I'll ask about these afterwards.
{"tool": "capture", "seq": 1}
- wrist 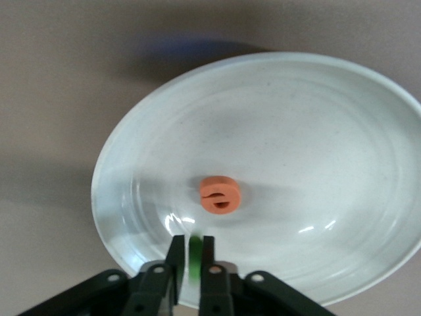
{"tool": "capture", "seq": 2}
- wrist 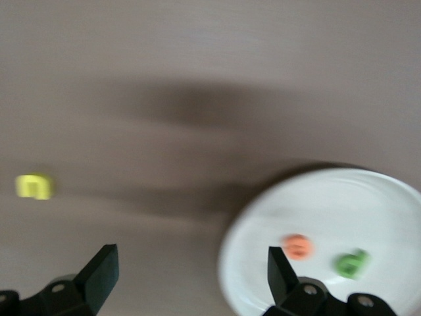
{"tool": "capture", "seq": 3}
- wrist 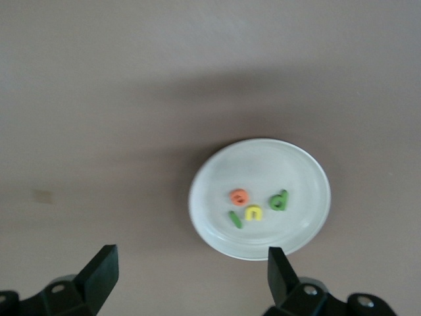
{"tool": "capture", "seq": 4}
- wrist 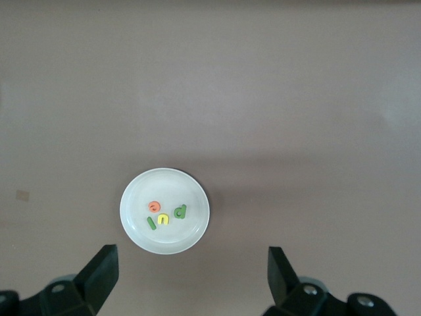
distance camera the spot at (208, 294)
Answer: About 61.3 cm
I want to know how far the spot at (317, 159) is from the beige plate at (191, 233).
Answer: About 32.9 cm
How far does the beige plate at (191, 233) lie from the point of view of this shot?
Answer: About 57.8 cm
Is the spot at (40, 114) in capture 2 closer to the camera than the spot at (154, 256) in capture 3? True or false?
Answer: True
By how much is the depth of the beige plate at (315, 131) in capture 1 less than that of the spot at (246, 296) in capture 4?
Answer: 47.4 cm
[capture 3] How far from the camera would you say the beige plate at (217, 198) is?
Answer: About 38.0 cm
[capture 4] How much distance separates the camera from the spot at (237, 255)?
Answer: About 60.0 cm
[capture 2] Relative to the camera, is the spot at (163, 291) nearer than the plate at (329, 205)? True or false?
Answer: False
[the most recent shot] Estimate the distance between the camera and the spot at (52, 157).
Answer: About 57.0 cm
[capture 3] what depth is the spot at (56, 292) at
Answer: About 10.1 cm
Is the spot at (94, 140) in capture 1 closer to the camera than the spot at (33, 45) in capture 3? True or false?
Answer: True
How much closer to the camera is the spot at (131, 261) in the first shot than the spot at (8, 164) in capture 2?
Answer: 5.9 cm
